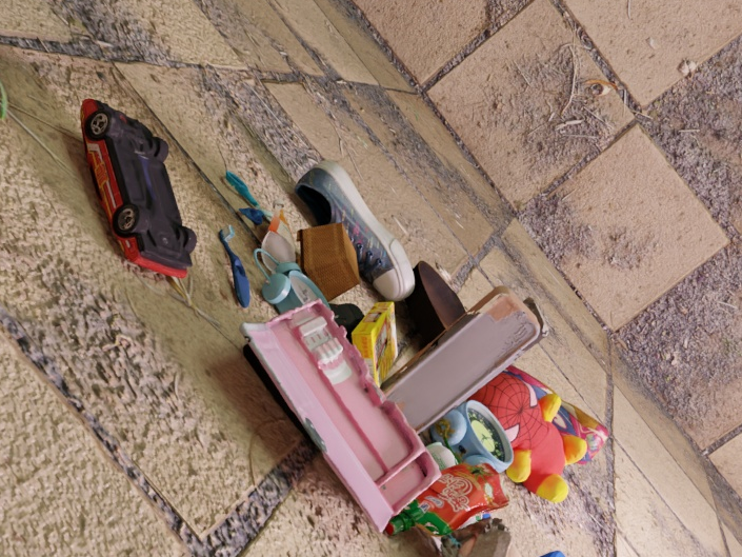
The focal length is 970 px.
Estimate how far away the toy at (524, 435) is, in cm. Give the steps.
Opposite edges: (497, 375), (566, 497)
Real size ≈ 20.4 cm
Size in pixels = √((566 − 497)² + (497 − 375)²) = 140 px
Depth = focal length × real size ÷ size in pixels = 970 × 20.4 ÷ 140 = 141.3 cm
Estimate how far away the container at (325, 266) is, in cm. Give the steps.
Opposite edges: (316, 226), (330, 301)
Real size ≈ 9.7 cm
Size in pixels = √((330 − 316)² + (301 − 226)²) = 76 px
Depth = focal length × real size ÷ size in pixels = 970 × 9.7 ÷ 76 = 123.8 cm
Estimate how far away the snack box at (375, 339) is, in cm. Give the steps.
Opposite edges: (372, 306), (380, 385)
Real size ≈ 9.8 cm
Size in pixels = √((380 − 372)² + (385 − 306)²) = 79 px
Depth = focal length × real size ÷ size in pixels = 970 × 9.8 ÷ 79 = 120.3 cm
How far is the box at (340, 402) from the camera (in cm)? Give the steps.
Opposite edges: (275, 316), (413, 500)
Real size ≈ 22.7 cm
Size in pixels = √((413 − 275)² + (500 − 316)²) = 230 px
Depth = focal length × real size ÷ size in pixels = 970 × 22.7 ÷ 230 = 95.7 cm
